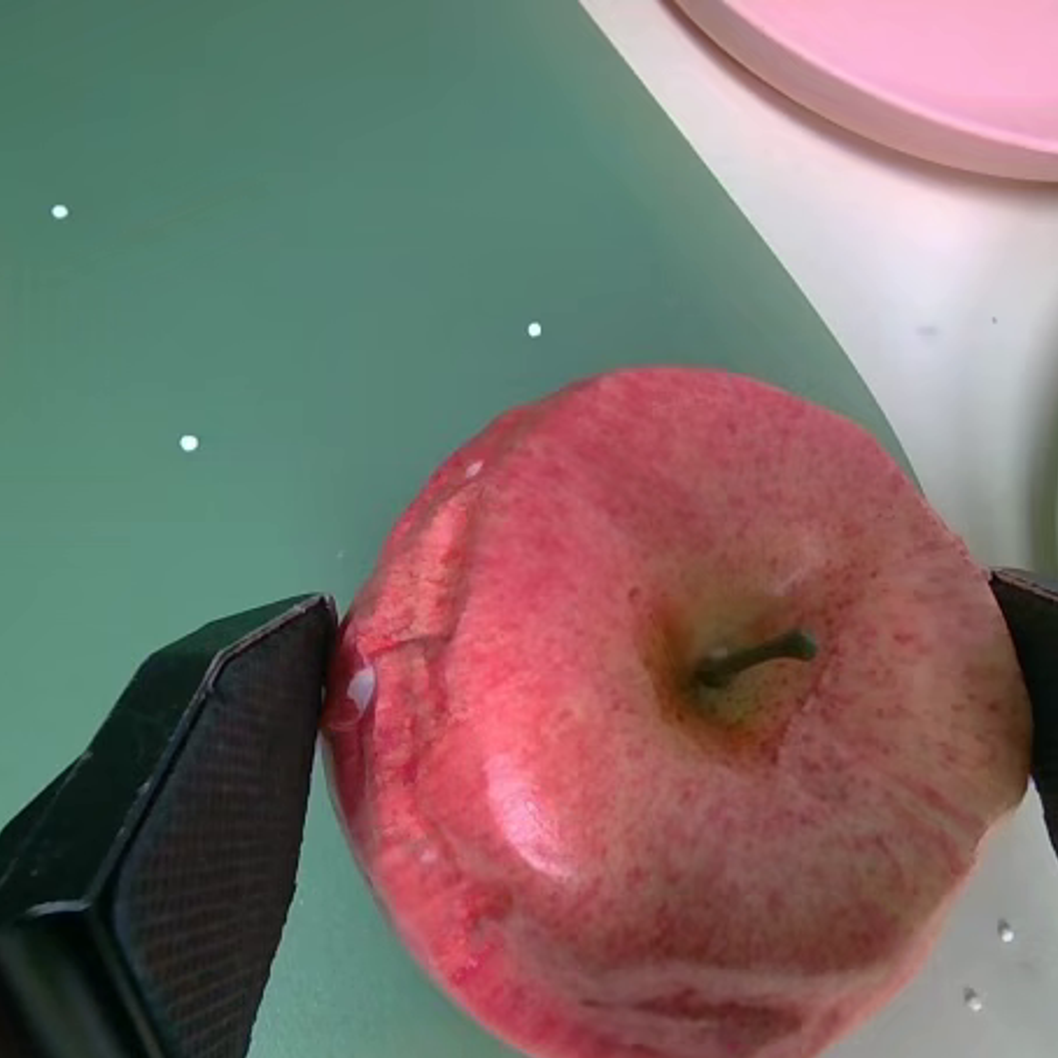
How much is the width of the pinkish-red apple at 683,725? Use a full sentence.
Answer:
A gripper closing on the pinkish-red apple at 683,725 needs an opening of about 6.6 cm.
